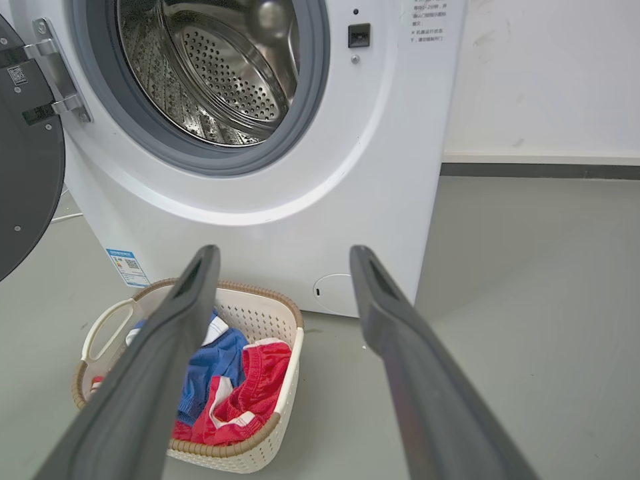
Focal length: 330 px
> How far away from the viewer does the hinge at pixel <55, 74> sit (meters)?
0.408
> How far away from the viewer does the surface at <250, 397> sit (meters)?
0.437
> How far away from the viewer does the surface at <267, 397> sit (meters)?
0.445
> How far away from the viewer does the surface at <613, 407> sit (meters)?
0.513
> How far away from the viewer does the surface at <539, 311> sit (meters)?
0.654
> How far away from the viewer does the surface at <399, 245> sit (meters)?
0.492
